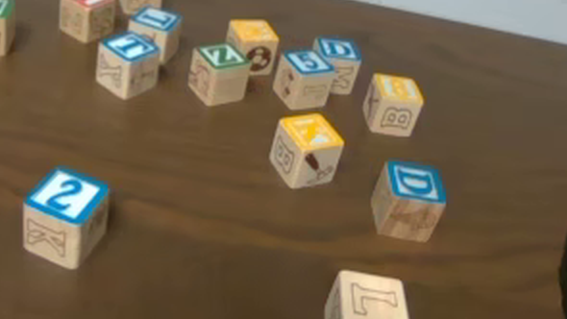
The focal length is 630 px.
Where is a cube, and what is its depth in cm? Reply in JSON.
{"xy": [68, 200], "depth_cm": 28.7}
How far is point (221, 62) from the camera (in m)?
0.41
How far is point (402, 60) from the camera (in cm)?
53.1
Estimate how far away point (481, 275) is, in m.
0.34
